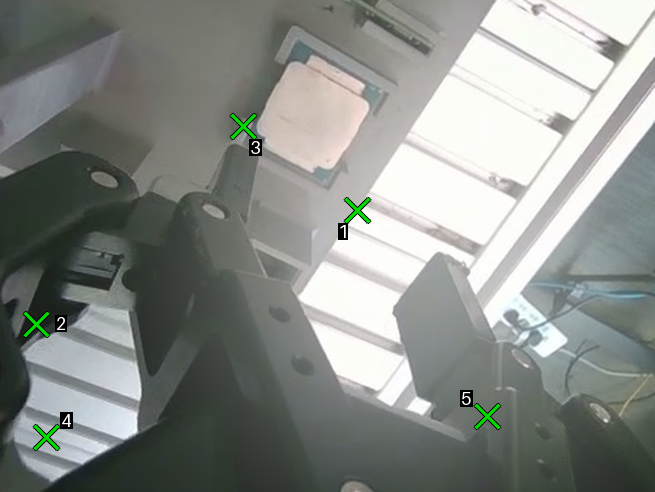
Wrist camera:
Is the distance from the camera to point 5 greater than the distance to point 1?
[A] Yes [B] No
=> B
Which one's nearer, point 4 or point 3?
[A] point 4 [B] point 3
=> B
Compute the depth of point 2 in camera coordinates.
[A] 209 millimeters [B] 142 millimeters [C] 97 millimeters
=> C
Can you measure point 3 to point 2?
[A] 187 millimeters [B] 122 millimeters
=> A
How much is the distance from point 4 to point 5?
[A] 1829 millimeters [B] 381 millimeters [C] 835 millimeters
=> B
